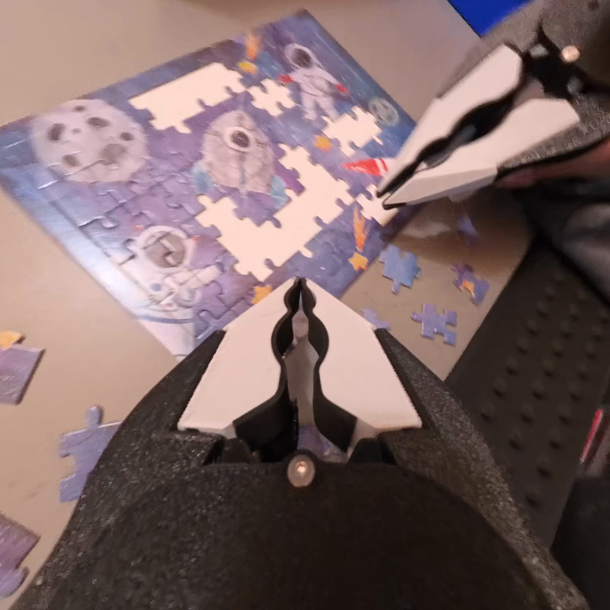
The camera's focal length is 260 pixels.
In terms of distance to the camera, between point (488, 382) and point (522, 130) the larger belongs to point (488, 382).
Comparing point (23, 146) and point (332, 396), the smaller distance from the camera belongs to point (332, 396).
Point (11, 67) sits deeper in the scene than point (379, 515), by 5in.
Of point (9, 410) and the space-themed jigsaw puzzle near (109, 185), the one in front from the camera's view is point (9, 410).
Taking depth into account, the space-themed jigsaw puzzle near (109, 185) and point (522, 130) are 10in apart.
